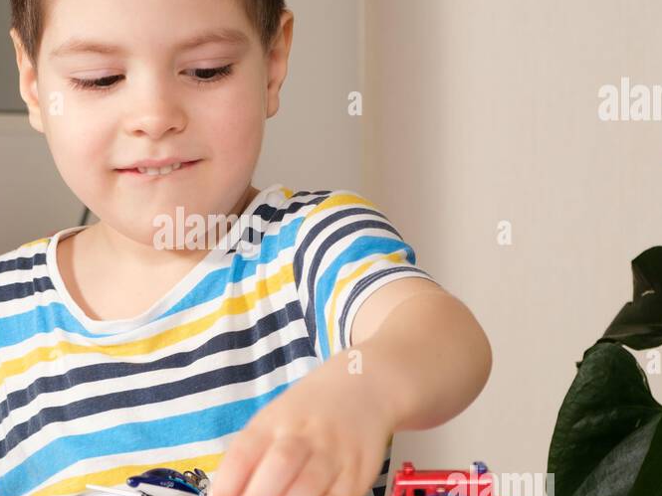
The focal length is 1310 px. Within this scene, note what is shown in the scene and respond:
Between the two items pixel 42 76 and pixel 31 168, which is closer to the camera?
pixel 42 76

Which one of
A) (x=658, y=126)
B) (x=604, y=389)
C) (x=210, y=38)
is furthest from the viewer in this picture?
(x=658, y=126)

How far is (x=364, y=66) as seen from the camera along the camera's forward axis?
1.73 m

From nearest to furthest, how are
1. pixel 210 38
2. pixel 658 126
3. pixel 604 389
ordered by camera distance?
1. pixel 210 38
2. pixel 604 389
3. pixel 658 126

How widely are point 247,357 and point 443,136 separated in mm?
769

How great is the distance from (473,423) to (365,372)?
1.17 metres

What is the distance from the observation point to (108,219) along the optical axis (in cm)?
95

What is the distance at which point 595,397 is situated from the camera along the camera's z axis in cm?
103

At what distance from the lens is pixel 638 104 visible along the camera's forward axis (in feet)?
5.17

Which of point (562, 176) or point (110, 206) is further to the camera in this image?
point (562, 176)

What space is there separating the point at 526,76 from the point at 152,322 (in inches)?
31.5

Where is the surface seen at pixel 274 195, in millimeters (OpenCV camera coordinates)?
(-45, -41, 1030)

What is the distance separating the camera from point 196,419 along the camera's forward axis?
946 millimetres

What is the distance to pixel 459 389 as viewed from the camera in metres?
0.58

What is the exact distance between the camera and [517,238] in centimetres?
164

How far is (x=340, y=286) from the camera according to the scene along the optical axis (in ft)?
2.66

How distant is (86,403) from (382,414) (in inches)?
20.1

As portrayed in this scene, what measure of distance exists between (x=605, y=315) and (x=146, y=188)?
2.78 feet

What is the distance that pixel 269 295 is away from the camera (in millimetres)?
983

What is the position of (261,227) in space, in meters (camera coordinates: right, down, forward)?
(-0.05, -0.02, 1.00)

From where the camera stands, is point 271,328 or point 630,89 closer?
point 271,328

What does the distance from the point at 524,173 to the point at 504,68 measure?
0.43ft

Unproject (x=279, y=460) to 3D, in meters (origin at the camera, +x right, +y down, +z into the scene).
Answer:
(-0.02, 0.07, 0.43)
